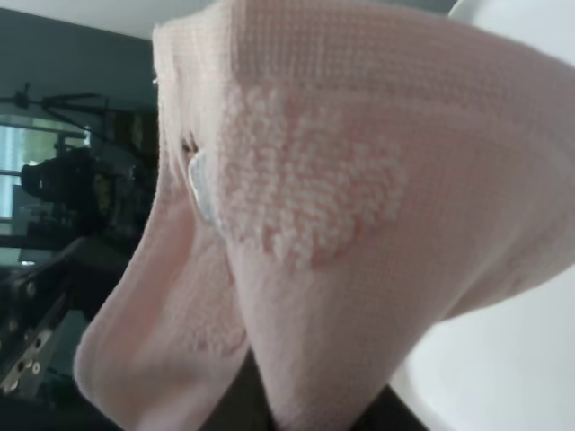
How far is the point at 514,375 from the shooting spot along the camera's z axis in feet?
0.975

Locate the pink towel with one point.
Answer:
[340,206]

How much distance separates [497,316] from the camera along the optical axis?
31.2 cm

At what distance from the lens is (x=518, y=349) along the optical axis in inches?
11.66

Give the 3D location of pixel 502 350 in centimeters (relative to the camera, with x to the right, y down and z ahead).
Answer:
(11.8, 7.4, 30.6)

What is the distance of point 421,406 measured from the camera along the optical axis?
0.361 m

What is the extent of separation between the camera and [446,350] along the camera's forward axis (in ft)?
1.137

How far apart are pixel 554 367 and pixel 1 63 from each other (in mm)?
2440

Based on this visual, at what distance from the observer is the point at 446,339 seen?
0.347 metres

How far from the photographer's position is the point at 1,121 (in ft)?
7.638

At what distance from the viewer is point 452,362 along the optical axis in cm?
34.1

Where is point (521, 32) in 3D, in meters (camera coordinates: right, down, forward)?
(0.124, -0.099, 0.296)
